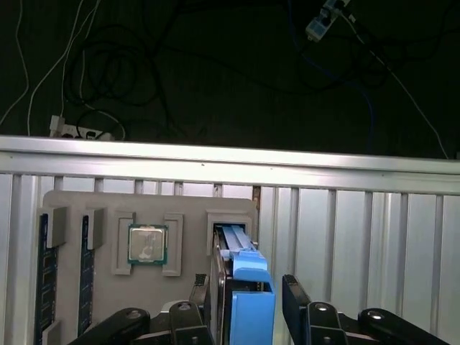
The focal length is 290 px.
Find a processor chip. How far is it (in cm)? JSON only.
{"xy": [148, 244], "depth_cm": 26.6}
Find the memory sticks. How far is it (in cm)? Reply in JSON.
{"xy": [46, 276], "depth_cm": 25.6}
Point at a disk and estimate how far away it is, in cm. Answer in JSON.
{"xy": [248, 305], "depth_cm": 13.2}
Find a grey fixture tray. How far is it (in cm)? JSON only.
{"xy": [186, 238], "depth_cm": 27.9}
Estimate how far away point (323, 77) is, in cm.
115.2
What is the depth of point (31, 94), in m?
1.104
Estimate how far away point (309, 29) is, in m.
1.138
